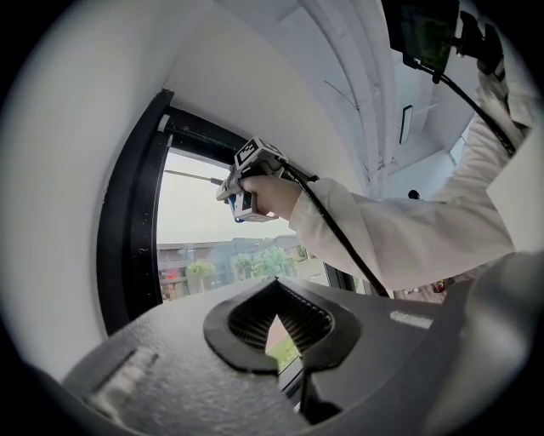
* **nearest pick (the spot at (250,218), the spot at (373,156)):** The spot at (250,218)
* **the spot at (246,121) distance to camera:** 0.387 m
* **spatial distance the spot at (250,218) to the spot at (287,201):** 0.075 m
